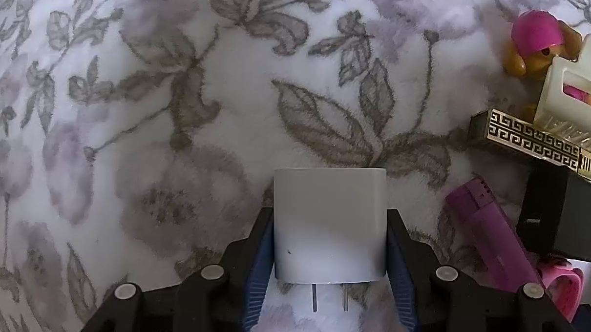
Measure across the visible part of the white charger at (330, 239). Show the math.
Actual span ≈ 3.9 cm
Opposite edges: (274, 239), (385, 239)
Span in the image = 385 − 274 = 111 px
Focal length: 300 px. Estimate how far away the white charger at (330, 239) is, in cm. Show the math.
Depth = focal length × actual span ÷ span in the image = 300 × 3.9 ÷ 111 = 10.5 cm
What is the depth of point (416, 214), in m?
0.128
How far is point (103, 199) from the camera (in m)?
0.123
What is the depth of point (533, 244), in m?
0.110
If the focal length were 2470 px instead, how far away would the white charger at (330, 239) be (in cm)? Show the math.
Depth = focal length × actual span ÷ span in the image = 2470 × 3.9 ÷ 111 = 86.8 cm
